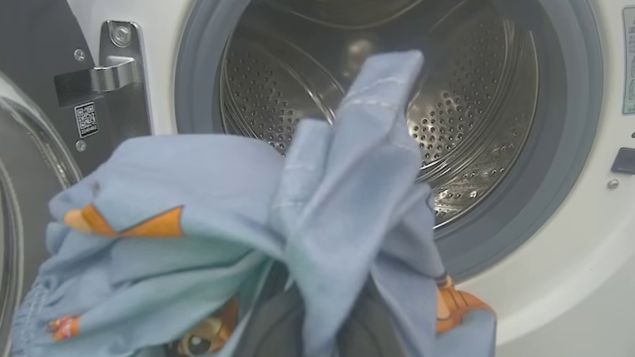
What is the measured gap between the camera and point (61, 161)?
0.242 m

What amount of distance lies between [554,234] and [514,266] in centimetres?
4.6

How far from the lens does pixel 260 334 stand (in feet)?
0.224

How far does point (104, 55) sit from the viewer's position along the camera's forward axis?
11.22 inches

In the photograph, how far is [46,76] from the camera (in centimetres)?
22.3

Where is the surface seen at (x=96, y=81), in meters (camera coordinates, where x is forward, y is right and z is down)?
(0.266, -0.145, -0.063)

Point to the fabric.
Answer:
[197,229]

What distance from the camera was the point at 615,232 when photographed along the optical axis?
1.130 ft

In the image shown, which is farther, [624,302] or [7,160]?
[624,302]

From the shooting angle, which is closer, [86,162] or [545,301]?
[86,162]

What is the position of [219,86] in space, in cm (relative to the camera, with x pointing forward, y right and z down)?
(31.4, -7.6, -7.1)

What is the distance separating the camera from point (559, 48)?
0.277m

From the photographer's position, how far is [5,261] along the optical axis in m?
0.222

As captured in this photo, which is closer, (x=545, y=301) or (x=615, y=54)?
(x=615, y=54)

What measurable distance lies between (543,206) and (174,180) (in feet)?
1.085

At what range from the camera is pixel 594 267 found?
1.167 feet

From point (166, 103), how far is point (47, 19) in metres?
0.101

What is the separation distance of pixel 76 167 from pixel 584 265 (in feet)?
1.362
